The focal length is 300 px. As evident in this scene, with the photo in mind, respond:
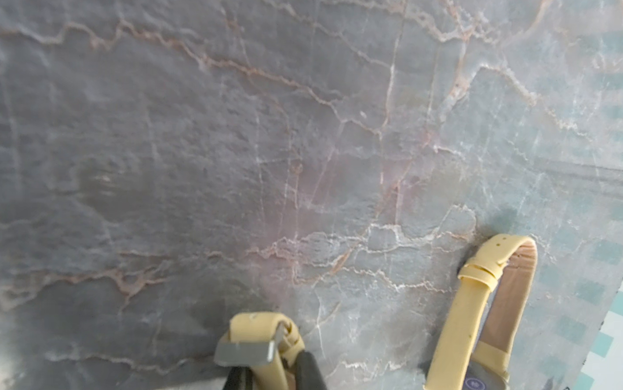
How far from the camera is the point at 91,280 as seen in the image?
63 mm

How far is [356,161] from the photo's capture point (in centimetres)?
10.6

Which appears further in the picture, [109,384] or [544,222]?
[544,222]

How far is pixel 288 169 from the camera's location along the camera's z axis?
0.090 metres

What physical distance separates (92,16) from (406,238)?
126 millimetres

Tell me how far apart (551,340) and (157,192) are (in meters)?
0.373

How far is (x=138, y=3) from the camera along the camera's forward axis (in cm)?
5.9

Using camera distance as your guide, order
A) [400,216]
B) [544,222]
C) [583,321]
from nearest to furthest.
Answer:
1. [400,216]
2. [544,222]
3. [583,321]

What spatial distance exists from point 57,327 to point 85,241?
0.021 m

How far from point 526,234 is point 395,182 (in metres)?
0.138

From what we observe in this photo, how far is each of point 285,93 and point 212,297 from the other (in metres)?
0.059

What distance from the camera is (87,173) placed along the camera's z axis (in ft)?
0.193

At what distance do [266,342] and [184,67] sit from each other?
7.0 cm

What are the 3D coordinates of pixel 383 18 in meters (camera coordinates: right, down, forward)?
(0.022, -0.052, 0.099)

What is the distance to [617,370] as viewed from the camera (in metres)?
0.453

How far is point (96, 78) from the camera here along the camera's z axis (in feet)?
0.187

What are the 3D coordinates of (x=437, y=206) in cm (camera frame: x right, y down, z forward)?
(5.5, 0.5, 14.2)

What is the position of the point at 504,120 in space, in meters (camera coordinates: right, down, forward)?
(0.092, -0.033, 0.158)

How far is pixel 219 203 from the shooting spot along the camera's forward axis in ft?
0.258

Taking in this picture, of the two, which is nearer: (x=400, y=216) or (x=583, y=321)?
(x=400, y=216)

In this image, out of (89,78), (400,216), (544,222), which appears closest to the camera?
(89,78)

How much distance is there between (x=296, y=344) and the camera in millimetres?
92

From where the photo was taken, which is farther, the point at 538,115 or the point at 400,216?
the point at 538,115
